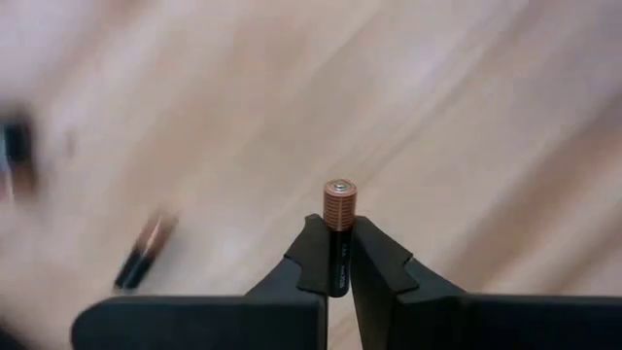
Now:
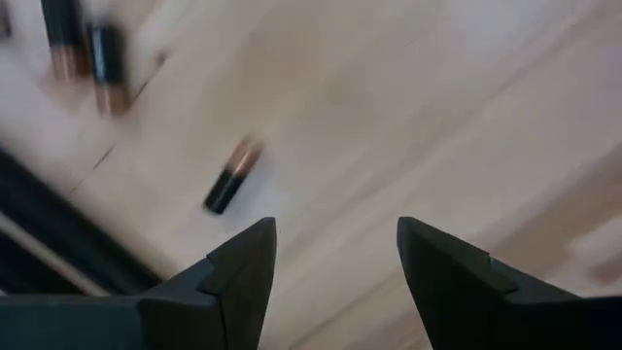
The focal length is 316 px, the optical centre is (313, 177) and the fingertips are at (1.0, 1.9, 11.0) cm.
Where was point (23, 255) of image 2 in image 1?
out of view
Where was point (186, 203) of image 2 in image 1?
[96, 282]
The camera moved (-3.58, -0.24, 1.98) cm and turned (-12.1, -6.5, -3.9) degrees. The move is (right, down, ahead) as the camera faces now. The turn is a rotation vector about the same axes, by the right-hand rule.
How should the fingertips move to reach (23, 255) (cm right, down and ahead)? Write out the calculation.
Same point in image 1: out of view, so can't triangulate
Depth ≈ 20.7 cm
Right of the camera ≈ -19.2 cm
Down from the camera ≈ 5.1 cm
Offset = (right, down, depth) - fingertips = (-19.2, 5.1, 20.7) - (1.0, 1.9, 11.0) = (-20.2, 3.2, 9.7) cm
Between the fingers? no
